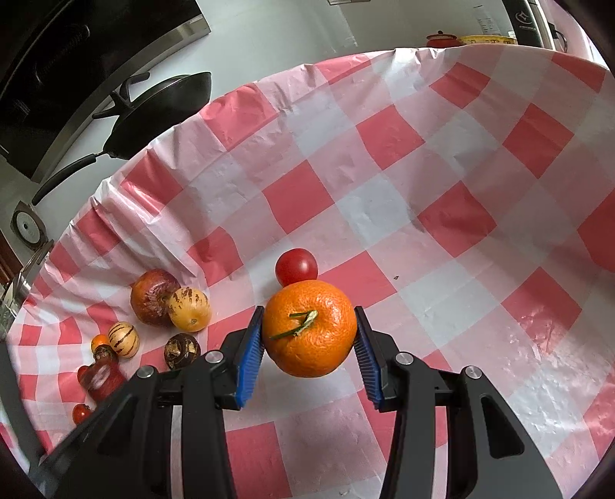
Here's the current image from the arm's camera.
| the red-and-white checked plastic cloth at pixel (423,172) depth | 20 cm |
| nearest pick (the cherry tomato at pixel (296,266), the mandarin at pixel (309,330)) | the mandarin |
| line length the black pan at pixel (161,111) to the cherry tomato at pixel (296,266) | 41 cm |
| farther of the spot at pixel (329,268) and the black pan at pixel (161,111) | the black pan at pixel (161,111) |
| camera distance difference the spot at pixel (214,269) vs the spot at pixel (363,425) | 15 cm |
| estimated depth of the spot at pixel (292,199) | 23 cm |
